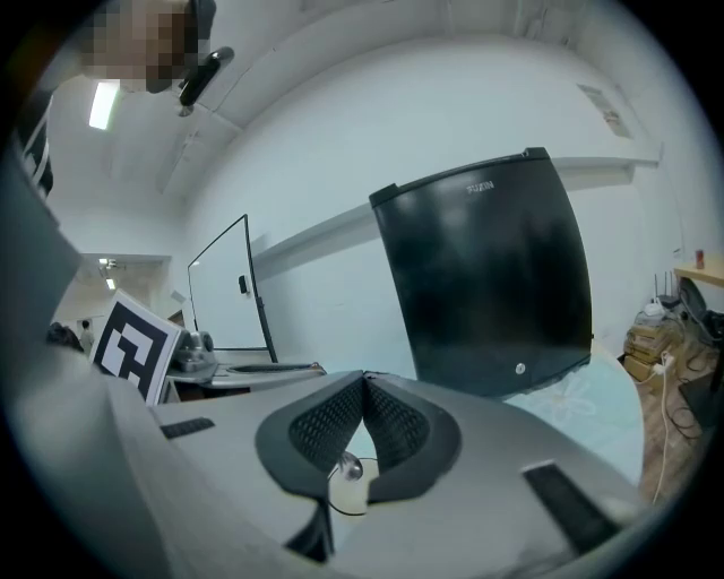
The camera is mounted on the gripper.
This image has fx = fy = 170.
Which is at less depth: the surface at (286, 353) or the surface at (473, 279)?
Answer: The surface at (473, 279), by the look of it.
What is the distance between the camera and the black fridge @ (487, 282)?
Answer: About 257mm from the camera.
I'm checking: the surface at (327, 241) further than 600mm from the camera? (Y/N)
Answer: Y.
